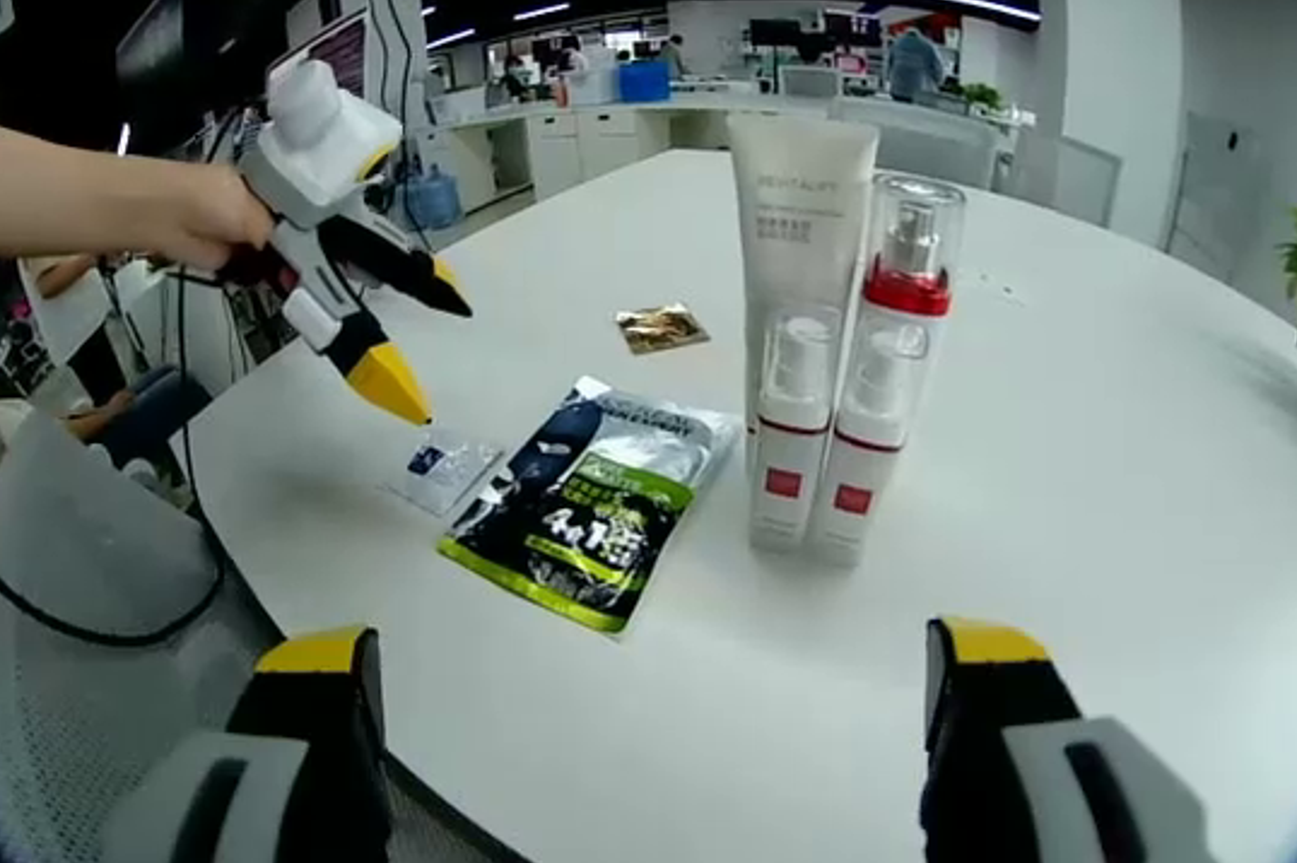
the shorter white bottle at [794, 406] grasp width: 0.027 m
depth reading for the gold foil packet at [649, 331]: 0.413 m
